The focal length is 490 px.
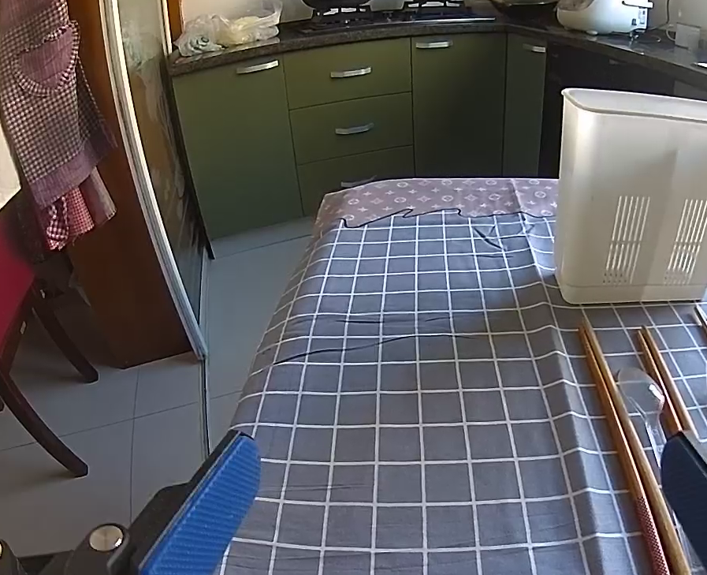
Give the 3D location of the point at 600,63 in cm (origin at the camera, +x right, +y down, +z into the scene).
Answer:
(70.0, -68.4, 119.9)

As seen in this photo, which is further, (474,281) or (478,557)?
(474,281)

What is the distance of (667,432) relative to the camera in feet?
0.78

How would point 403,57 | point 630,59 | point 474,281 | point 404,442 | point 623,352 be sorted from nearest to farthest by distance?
point 404,442
point 623,352
point 474,281
point 630,59
point 403,57

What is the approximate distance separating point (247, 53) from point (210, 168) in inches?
17.60

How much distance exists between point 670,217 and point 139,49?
1.43 m

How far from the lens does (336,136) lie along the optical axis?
5.873 feet

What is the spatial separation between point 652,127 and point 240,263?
1.76 metres

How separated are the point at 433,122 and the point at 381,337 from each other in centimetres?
166.2

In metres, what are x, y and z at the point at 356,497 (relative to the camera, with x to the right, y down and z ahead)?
(-0.002, 0.113, 0.248)

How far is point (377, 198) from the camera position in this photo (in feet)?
1.80

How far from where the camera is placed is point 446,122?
185.1 centimetres

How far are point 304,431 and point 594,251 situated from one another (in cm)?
23.6

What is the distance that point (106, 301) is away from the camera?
4.368ft

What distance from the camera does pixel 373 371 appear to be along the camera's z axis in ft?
1.07

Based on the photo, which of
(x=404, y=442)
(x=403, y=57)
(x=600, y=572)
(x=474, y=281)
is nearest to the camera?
(x=600, y=572)

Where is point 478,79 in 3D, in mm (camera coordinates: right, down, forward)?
(463, -834, 1760)

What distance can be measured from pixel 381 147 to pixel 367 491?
5.712 feet

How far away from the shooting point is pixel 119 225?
1203 mm

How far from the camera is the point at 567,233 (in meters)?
0.32

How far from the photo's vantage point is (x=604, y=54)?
45.42 inches

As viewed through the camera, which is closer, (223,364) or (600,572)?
(600,572)

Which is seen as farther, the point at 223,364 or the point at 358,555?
the point at 223,364
